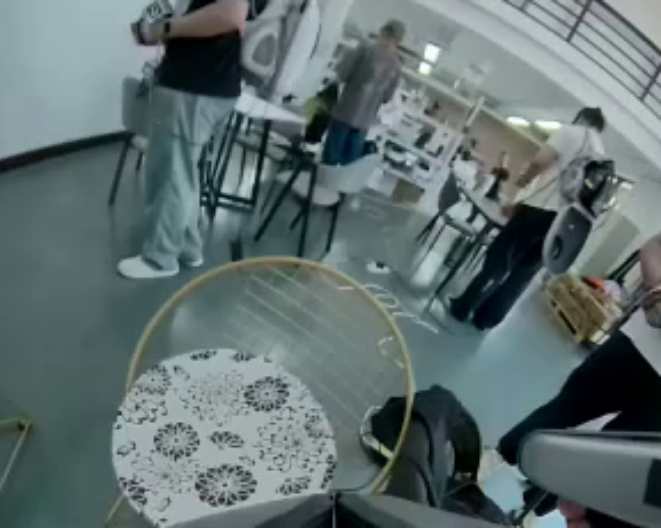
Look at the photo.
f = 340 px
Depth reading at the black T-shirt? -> 1.11 m
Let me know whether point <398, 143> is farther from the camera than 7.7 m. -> nope
